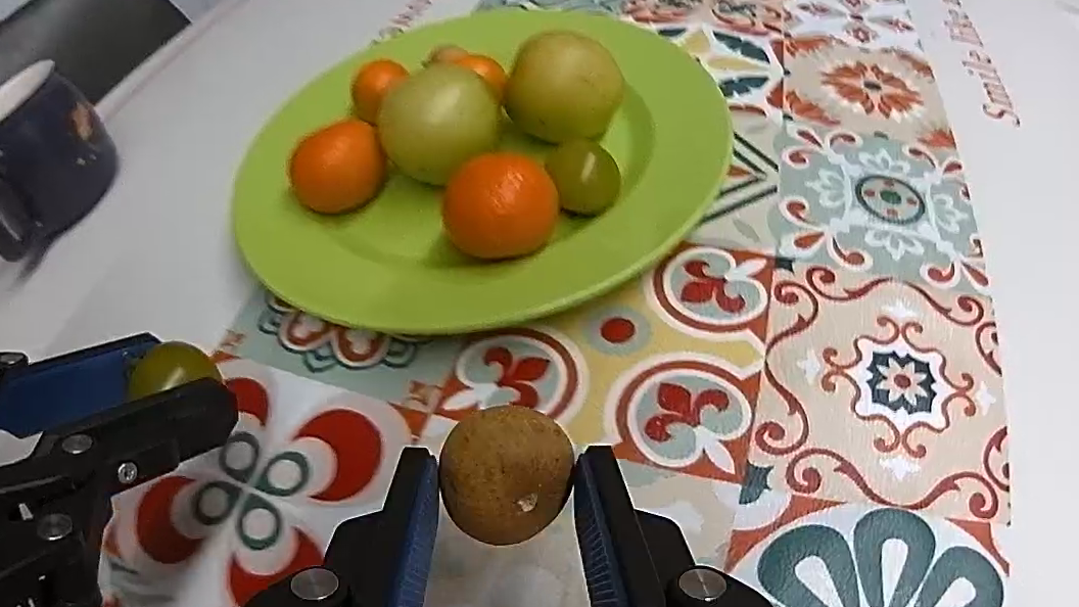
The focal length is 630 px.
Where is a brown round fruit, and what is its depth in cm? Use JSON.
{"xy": [505, 475], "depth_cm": 11.4}
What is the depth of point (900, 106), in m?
0.266
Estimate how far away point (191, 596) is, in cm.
16.8
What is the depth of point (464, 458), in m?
0.118
